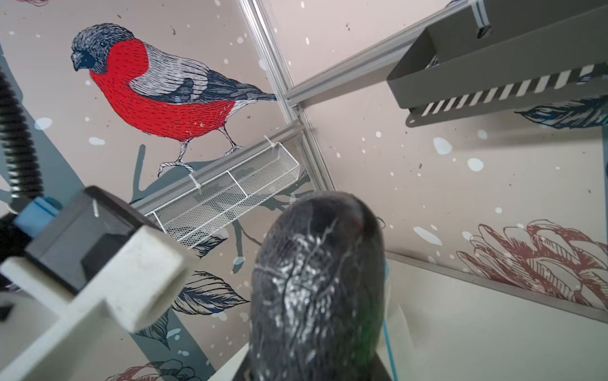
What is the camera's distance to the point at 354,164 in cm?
68.6

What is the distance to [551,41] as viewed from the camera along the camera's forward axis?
20.2 cm

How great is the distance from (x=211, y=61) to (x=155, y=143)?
0.208m

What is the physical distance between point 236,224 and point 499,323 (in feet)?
1.786

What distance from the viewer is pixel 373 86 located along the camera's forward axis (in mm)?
545

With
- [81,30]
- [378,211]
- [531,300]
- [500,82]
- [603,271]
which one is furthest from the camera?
[378,211]

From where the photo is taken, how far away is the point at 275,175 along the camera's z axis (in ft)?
2.118

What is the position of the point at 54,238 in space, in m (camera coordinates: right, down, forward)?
(-0.087, 0.016, 0.100)

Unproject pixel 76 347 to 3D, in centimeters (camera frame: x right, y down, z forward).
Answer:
(-8.1, 5.2, 10.1)

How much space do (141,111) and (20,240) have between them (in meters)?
0.538

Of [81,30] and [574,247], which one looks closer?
[574,247]

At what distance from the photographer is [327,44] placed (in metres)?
0.577

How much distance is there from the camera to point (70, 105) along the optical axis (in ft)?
1.695

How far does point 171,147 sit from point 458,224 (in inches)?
23.61

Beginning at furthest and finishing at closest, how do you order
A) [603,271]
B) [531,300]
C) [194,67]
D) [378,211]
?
[378,211] → [194,67] → [531,300] → [603,271]

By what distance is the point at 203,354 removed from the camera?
644 millimetres

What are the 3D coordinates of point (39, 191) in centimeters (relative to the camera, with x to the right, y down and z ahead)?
(-11.2, 0.1, 12.2)

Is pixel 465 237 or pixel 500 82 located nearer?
pixel 500 82

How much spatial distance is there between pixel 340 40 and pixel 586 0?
1.186 ft

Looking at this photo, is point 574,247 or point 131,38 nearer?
point 574,247

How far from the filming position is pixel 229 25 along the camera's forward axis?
65.8 cm

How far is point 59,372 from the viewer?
4.00 inches

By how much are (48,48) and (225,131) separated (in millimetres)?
320
